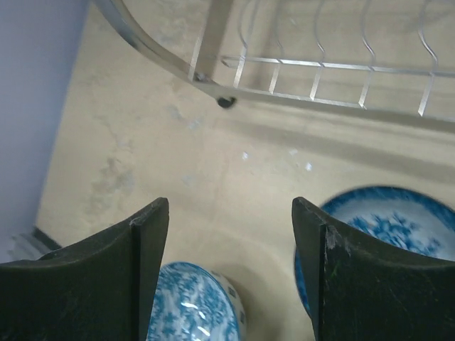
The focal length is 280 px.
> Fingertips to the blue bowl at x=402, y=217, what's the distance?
Approximately 14.1 cm
